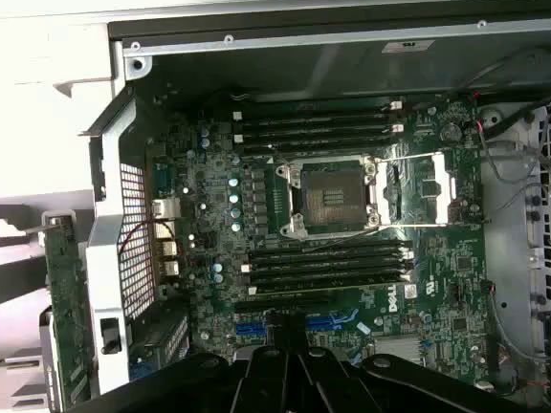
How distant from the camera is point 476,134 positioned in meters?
0.360

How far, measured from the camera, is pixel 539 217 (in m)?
0.374

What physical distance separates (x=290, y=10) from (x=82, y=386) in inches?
13.09

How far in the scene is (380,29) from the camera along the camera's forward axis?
0.206 meters

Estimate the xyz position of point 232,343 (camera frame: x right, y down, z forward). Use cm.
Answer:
(-4.0, 12.9, 35.1)

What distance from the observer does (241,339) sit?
1.152 ft

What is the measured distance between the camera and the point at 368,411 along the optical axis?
0.248 feet

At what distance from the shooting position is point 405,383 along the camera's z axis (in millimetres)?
92

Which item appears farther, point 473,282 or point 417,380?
point 473,282

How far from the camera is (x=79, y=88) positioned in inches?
7.90

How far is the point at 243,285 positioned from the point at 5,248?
234 millimetres

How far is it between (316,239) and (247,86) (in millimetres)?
149

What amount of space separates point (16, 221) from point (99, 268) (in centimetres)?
20.3

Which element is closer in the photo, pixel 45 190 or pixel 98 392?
pixel 98 392

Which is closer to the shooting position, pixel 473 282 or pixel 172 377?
pixel 172 377

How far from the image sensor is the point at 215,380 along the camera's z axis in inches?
3.70

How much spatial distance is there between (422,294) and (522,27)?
23.5 centimetres

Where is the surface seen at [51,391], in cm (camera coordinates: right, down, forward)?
(-17.6, 14.5, 28.5)

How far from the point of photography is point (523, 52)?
26.7 centimetres

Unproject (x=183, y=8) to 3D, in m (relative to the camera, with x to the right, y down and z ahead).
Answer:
(-0.049, -0.105, 0.199)

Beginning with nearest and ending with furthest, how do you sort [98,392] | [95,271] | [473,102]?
[95,271], [98,392], [473,102]

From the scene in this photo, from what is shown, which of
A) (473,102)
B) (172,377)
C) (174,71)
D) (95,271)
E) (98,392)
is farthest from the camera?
(473,102)

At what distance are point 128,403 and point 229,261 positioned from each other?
27.0 centimetres
